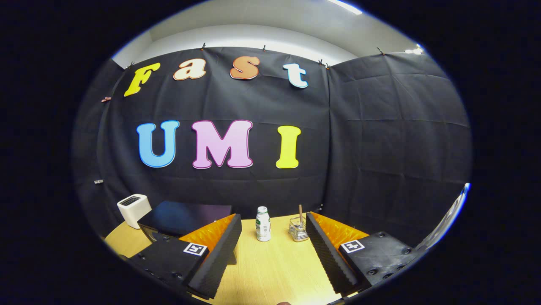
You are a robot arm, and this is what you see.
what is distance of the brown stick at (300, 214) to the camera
596 mm

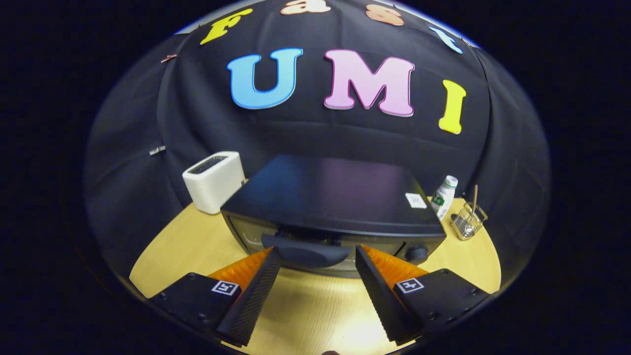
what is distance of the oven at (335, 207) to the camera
220 mm

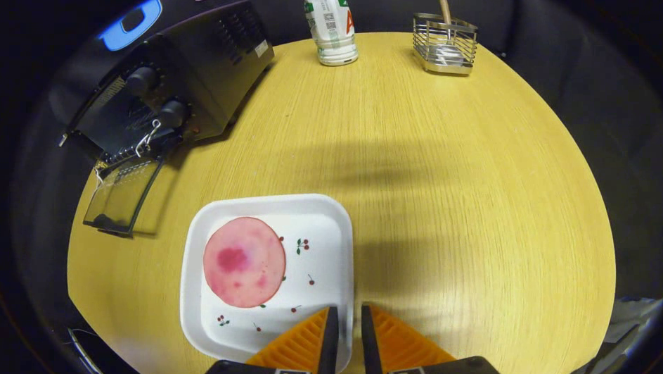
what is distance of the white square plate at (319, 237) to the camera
176 mm

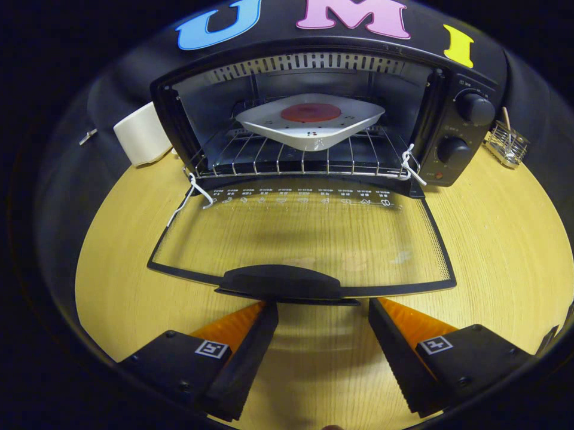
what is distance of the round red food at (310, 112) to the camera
209 mm

